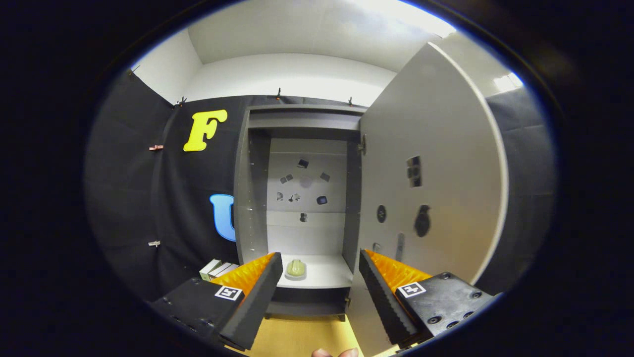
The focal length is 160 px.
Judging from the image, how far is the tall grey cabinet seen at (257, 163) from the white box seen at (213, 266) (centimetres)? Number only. 55.4
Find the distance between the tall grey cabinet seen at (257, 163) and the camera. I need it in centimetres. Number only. 55.7
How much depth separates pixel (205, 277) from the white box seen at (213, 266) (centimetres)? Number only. 10.0
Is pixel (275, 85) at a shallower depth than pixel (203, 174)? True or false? false
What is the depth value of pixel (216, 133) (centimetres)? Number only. 74.0
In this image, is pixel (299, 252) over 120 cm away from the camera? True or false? false
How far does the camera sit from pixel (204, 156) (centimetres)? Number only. 72.0
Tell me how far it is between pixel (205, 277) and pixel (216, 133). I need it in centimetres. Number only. 83.2
